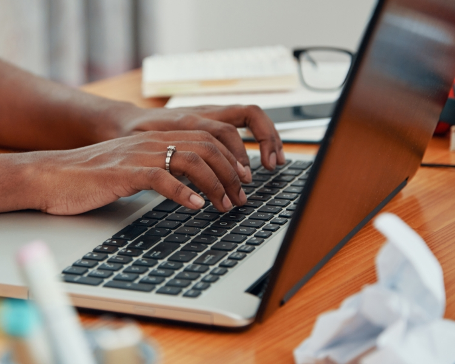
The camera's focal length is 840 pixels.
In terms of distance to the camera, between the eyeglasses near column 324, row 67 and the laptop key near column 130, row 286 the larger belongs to the eyeglasses.
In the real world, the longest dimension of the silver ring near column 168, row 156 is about two centimetres.
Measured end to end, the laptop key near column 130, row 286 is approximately three centimetres.
